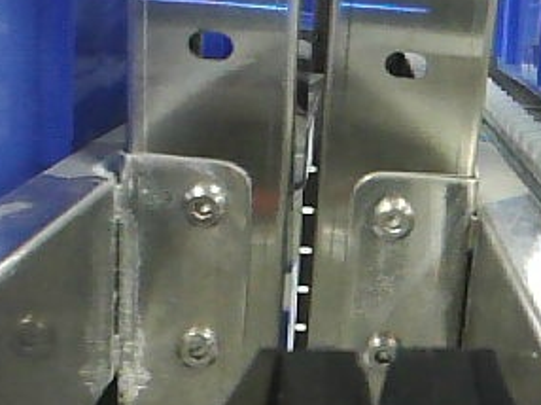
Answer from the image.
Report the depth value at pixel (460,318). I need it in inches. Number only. 11.3
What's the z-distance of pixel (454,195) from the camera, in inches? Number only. 10.8
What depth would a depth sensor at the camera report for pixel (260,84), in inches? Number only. 10.3
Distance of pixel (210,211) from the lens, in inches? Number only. 10.9
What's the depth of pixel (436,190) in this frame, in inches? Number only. 10.8
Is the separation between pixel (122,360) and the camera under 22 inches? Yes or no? yes
